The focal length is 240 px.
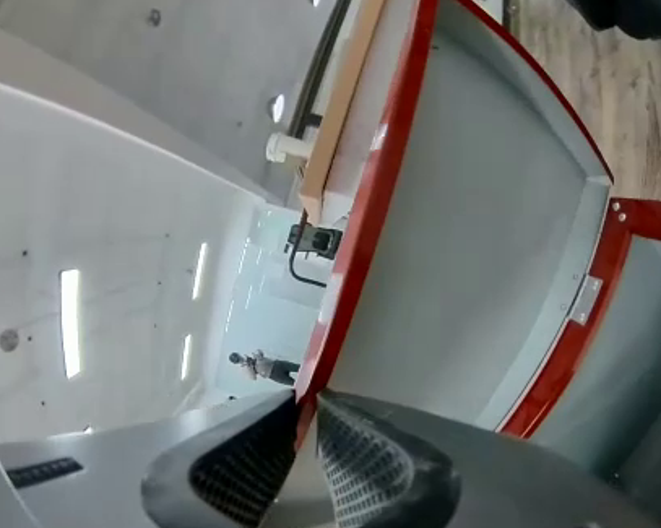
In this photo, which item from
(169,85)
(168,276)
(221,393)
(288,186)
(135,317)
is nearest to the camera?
(169,85)

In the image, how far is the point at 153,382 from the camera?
4.66 meters

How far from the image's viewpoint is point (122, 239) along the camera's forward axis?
10.014ft

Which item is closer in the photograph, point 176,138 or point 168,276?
point 176,138

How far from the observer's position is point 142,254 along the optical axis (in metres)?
3.64

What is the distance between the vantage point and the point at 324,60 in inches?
42.91

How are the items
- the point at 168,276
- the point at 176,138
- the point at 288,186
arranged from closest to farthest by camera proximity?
the point at 176,138 < the point at 168,276 < the point at 288,186

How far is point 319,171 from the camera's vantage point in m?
0.28

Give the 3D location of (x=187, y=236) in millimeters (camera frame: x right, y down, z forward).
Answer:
(-3241, -648, 5034)

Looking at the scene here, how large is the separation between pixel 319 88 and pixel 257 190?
3876 millimetres

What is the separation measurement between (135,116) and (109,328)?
12.017 ft

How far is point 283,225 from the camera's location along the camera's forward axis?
18.545 ft

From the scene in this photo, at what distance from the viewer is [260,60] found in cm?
470.7

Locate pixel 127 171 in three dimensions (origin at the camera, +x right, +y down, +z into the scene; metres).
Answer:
(-2.850, -1.349, 2.713)

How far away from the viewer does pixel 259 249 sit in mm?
5657

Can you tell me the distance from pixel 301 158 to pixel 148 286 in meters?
4.90

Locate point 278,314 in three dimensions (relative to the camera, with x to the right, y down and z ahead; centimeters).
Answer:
(-124.5, 121.8, 573.4)

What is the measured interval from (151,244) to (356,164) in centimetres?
488.4

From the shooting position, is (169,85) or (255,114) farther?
(255,114)

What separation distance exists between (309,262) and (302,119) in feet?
15.28

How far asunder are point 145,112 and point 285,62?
6.12 metres

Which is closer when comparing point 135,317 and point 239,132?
point 135,317

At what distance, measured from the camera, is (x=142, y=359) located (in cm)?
421.7
